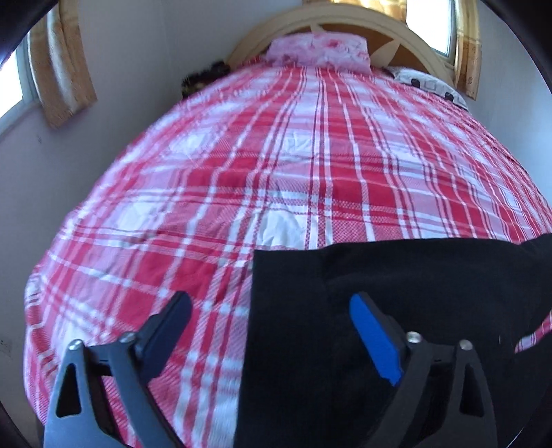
1. What distance separates pixel (186,207) from the camera? Report lengths in centimetres.
19.9 cm
2. What distance separates pixel (136,343) from the camera? Report lengths in centimetres.
6.1 cm
3. What distance separates pixel (308,127) from the camera? Report lengths in centimetres.
30.2 cm
4. What distance separates pixel (381,240) from the camera? Report lengths in centimetres.
17.2 cm
